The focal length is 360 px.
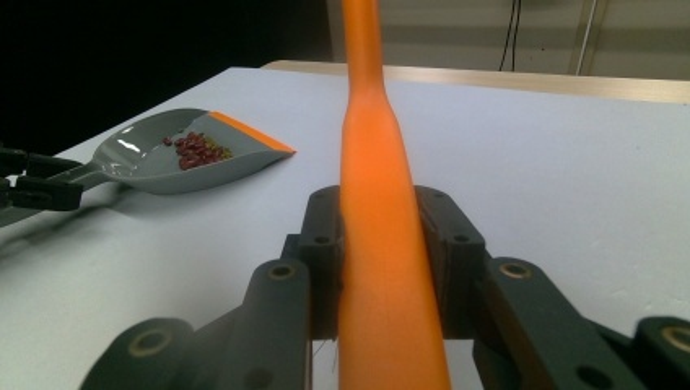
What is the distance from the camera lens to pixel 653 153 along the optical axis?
25.4 cm

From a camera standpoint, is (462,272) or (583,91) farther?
(583,91)

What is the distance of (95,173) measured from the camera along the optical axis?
12.44 inches

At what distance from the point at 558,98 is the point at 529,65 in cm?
115.3

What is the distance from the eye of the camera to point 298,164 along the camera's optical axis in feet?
1.057

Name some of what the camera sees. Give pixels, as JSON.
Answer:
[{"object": "dustpan", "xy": [163, 166]}]

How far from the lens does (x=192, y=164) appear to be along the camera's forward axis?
1.141 feet

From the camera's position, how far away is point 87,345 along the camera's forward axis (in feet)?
0.666

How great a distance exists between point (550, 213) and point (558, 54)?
1.304 m

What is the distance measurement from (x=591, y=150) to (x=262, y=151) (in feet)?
0.882

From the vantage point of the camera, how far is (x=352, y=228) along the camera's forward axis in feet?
0.300

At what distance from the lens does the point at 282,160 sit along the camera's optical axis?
0.334m

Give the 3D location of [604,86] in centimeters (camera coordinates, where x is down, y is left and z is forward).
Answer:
(-11.7, -28.3, 38.2)

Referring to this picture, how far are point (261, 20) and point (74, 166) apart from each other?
1.023 m

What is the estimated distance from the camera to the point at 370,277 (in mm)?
81

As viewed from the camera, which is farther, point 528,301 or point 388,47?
point 388,47

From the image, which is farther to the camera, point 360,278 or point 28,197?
point 28,197

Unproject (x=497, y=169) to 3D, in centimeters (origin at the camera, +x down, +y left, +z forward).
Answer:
(-1.9, -11.6, 26.9)
